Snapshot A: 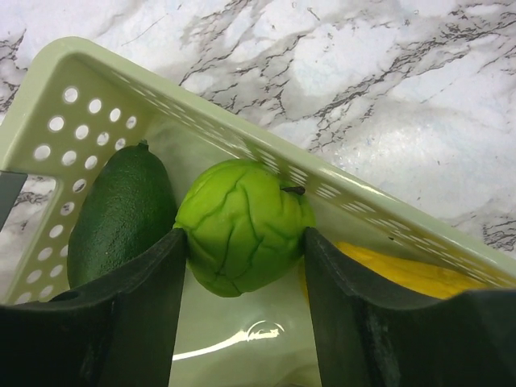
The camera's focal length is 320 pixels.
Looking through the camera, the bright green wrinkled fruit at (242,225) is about 13 centimeters away.
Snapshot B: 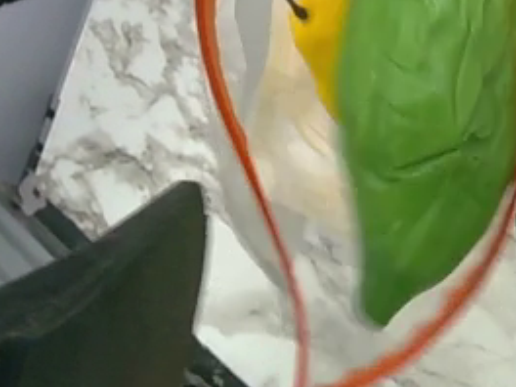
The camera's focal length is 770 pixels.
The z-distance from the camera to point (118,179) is 56 centimeters.
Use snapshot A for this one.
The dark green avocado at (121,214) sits 16 centimeters from the camera.
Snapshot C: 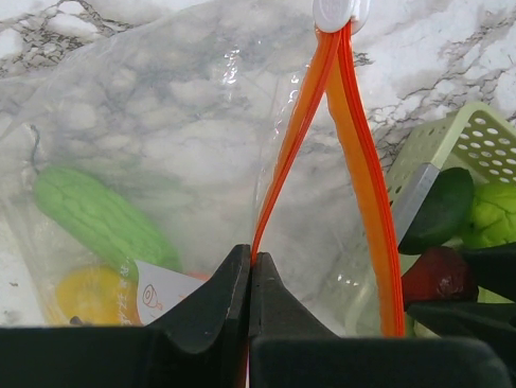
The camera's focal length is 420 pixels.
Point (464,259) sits 29 centimeters from the camera.
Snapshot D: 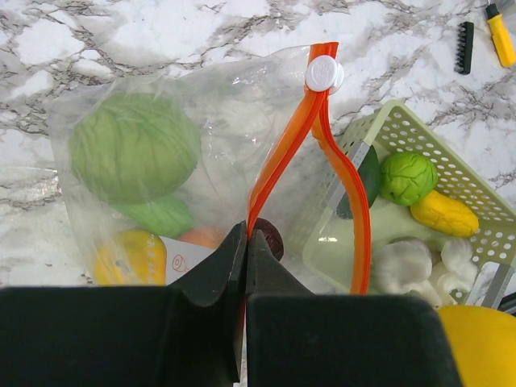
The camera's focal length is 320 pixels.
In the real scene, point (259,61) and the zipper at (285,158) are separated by 28 centimeters, point to point.
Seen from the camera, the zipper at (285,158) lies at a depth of 14 centimeters.
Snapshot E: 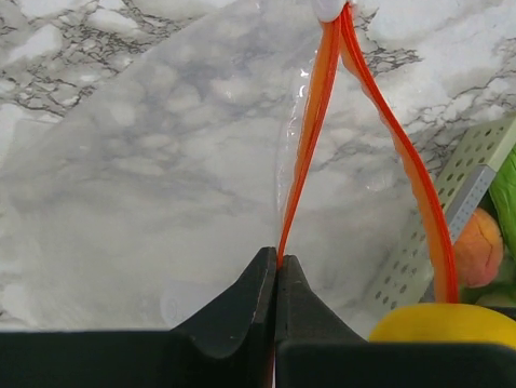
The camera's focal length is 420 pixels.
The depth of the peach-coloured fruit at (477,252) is 31 centimeters.
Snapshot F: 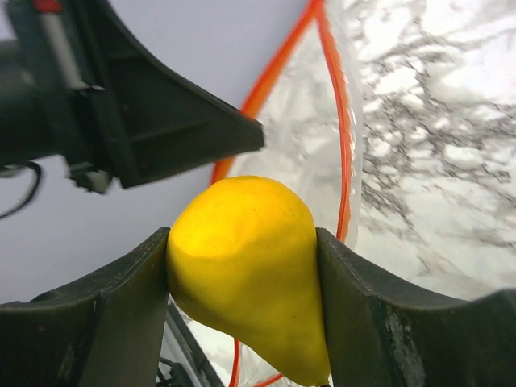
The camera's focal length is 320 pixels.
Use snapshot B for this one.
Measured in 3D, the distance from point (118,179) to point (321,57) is 26 centimeters.
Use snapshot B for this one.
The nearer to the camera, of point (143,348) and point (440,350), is point (143,348).
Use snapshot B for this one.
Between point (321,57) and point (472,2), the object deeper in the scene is point (321,57).
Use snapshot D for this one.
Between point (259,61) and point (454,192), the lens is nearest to point (259,61).
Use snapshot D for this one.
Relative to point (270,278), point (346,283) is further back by 34 centimeters.
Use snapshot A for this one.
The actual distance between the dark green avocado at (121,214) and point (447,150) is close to 19 centimeters.
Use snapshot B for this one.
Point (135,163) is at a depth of 55 centimeters.
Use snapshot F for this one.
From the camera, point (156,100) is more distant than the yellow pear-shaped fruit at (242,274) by 5 centimeters.
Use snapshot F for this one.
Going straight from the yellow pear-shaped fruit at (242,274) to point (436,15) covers 45 centimeters.
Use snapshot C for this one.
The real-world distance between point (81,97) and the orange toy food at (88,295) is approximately 15 centimeters.
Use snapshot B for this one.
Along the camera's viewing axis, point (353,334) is 42 centimeters out.
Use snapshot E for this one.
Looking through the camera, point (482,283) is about 32 centimeters away.
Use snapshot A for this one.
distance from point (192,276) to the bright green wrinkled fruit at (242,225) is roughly 9 centimeters
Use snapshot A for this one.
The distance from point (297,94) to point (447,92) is 9 centimeters.
